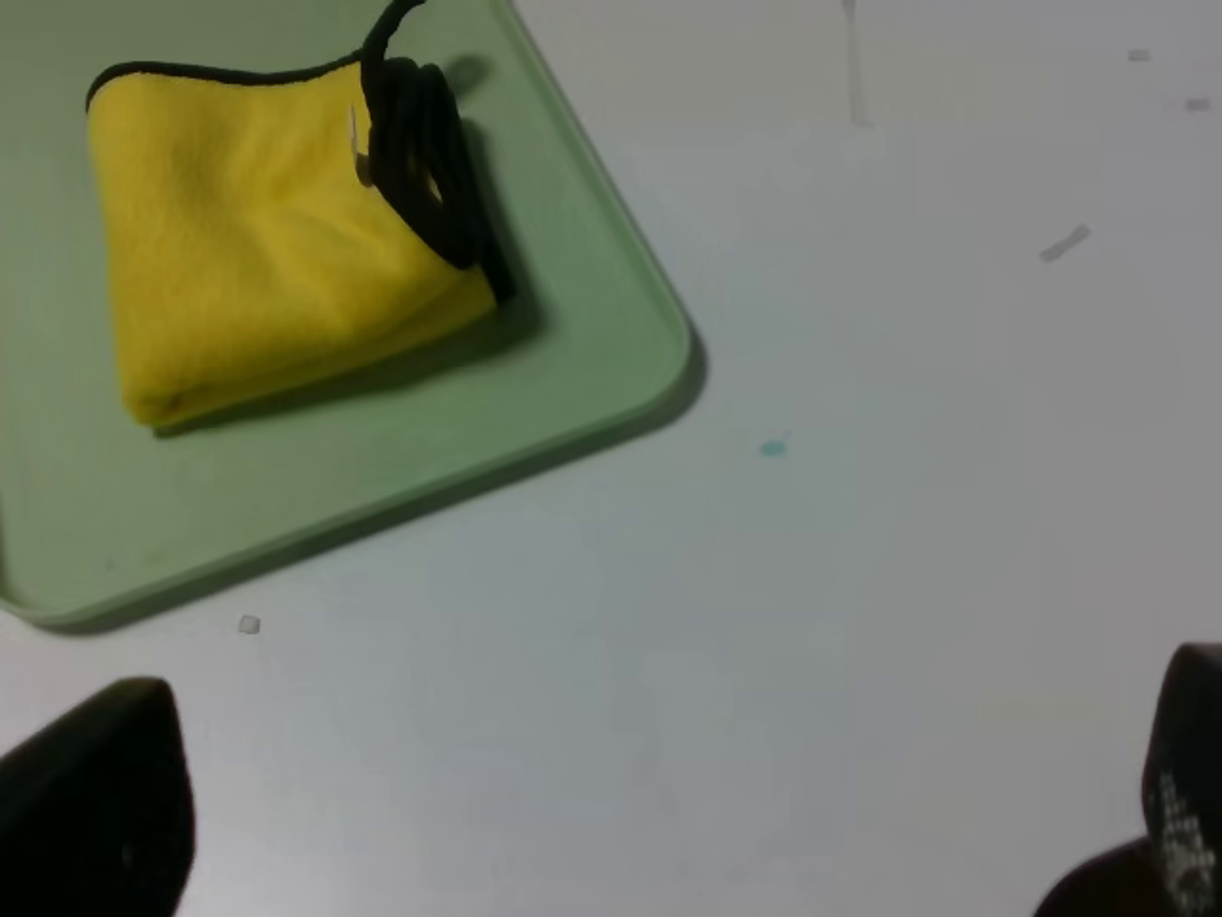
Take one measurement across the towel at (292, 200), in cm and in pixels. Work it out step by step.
Physical size: about 14.4 cm
Endpoints: (107, 258), (466, 147)
Size in pixels = sqrt((466 - 107)^2 + (258 - 147)^2) = 376 px
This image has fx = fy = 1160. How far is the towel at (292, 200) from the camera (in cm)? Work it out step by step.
Distance from the camera = focal length * physical size / size in pixels = 1160 * 14.4 / 376 = 44.4 cm
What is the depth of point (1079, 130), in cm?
49.3
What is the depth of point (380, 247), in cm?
42.4
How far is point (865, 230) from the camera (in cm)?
47.4
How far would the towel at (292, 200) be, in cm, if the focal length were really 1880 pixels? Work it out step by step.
Distance from the camera = focal length * physical size / size in pixels = 1880 * 14.4 / 376 = 72.0 cm
